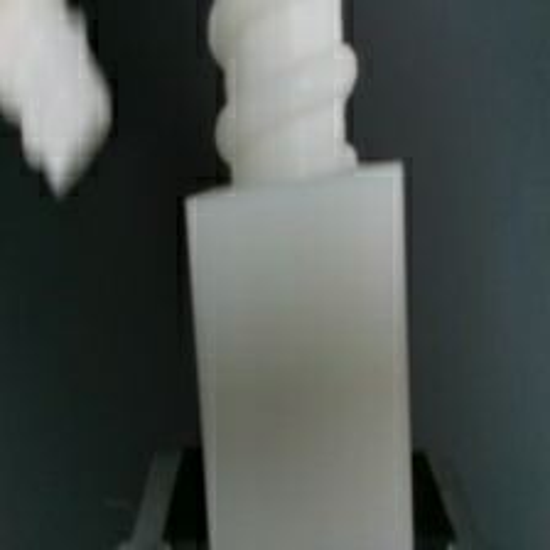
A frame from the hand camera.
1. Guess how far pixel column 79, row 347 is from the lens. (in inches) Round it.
6 inches
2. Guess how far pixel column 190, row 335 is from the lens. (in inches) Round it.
6 inches
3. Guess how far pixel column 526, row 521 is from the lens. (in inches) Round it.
6 inches
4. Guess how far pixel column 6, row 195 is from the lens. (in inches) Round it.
5 inches
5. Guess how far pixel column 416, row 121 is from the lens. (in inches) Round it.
5 inches
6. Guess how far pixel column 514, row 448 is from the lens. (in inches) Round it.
6 inches
